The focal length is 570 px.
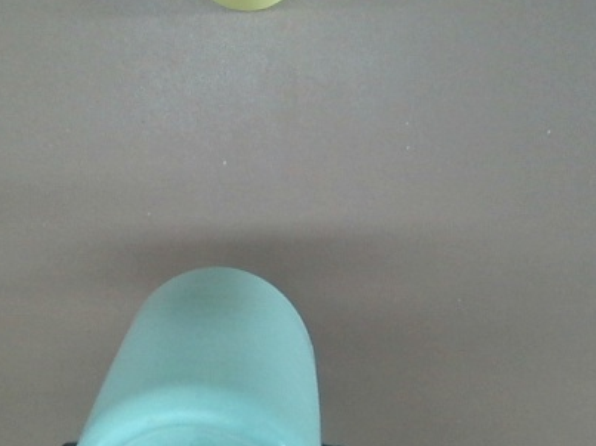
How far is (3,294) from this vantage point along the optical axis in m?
0.361

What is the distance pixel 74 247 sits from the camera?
36.2 cm

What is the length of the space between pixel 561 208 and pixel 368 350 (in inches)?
6.05

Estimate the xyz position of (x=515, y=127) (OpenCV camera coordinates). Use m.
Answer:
(0.135, -0.059, 0.375)

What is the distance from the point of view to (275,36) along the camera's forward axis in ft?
1.169

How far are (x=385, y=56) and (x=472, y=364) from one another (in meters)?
0.210

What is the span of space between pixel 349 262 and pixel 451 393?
11.8 cm

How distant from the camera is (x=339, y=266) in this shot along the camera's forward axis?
0.378 m

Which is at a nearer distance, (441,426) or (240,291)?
(240,291)

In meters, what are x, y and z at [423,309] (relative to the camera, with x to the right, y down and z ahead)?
(0.083, 0.058, 0.386)

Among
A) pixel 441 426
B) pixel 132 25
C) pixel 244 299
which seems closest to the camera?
pixel 244 299

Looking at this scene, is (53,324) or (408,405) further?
(408,405)

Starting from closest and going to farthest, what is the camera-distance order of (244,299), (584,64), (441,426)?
(244,299) < (584,64) < (441,426)

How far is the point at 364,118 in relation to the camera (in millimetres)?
367

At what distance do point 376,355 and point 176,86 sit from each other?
0.218 metres

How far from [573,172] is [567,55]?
7.2 cm

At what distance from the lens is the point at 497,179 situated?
14.91 inches

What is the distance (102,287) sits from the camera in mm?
366

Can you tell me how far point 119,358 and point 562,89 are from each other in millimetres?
329

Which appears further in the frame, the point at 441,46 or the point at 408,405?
the point at 408,405

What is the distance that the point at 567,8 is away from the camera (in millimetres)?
369

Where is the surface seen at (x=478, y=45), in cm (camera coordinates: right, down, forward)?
(10.9, -10.8, 36.7)

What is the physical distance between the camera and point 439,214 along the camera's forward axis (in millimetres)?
379
